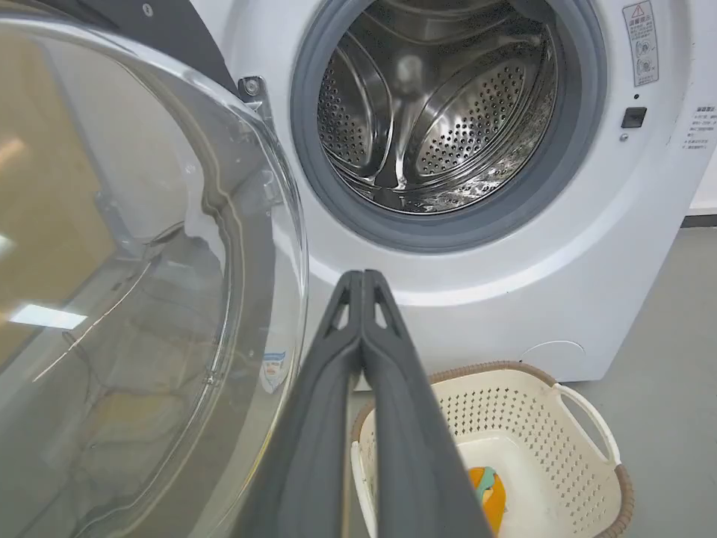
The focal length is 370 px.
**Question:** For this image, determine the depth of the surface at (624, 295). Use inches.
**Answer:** 19.9 inches

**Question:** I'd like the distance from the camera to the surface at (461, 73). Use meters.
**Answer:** 0.657 meters

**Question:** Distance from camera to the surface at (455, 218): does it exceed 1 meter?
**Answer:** No

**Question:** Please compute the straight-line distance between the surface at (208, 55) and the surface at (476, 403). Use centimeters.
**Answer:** 55.2 centimeters

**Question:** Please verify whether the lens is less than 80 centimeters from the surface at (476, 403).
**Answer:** Yes

